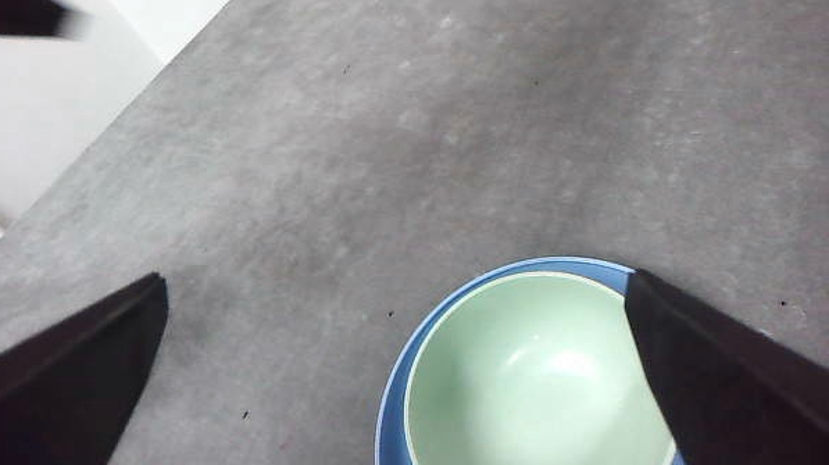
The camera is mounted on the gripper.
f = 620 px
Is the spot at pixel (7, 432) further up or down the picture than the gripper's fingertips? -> down
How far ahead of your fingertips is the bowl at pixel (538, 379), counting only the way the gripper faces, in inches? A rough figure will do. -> 8 inches
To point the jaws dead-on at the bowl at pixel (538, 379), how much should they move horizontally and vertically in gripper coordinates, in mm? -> right by 84 millimetres; down by 194 millimetres
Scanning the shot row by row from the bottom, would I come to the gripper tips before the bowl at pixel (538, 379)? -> no
